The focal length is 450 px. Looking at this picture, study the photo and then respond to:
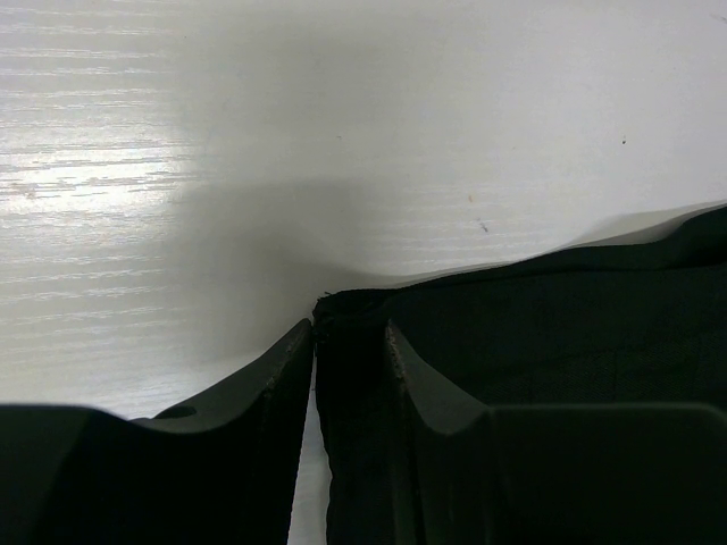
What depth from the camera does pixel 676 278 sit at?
18.2 cm

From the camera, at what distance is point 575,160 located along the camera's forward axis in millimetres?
164

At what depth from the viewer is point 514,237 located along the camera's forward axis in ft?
0.542

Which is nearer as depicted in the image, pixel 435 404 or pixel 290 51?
pixel 435 404

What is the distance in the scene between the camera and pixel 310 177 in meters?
0.140

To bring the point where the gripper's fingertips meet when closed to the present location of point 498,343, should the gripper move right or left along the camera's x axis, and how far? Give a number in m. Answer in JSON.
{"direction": "right", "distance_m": 0.057}

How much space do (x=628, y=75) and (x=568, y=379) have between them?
0.118 m

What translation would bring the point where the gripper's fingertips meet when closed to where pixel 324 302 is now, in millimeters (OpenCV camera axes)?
(-7, -8, 0)

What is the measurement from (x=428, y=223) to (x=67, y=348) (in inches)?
4.76

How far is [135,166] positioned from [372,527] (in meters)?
0.154

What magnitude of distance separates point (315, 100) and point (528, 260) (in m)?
0.097

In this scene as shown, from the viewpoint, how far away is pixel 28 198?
121 millimetres

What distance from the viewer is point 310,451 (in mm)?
166

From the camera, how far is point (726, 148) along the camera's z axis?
181 millimetres

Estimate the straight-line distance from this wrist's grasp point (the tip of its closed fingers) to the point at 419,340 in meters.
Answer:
0.029

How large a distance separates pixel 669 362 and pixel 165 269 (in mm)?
207

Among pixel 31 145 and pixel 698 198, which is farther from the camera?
pixel 698 198

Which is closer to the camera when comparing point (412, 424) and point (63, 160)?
point (412, 424)

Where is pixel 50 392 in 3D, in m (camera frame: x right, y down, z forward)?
(-0.097, 0.036, 0.136)

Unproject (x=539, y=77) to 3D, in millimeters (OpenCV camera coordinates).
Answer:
(60, -68, 151)

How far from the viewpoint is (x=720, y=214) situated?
18.3 centimetres

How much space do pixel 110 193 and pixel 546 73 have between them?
0.145 meters

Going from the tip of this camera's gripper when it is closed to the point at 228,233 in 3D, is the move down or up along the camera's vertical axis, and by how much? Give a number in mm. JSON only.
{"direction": "up", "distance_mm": 30}

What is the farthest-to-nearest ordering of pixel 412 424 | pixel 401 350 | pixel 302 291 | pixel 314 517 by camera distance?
pixel 314 517 → pixel 302 291 → pixel 401 350 → pixel 412 424

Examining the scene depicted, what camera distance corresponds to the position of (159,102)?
0.123 meters

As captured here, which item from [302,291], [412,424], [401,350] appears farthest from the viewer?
[302,291]

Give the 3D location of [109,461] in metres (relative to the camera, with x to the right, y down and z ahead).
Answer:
(-0.022, 0.016, 0.037)
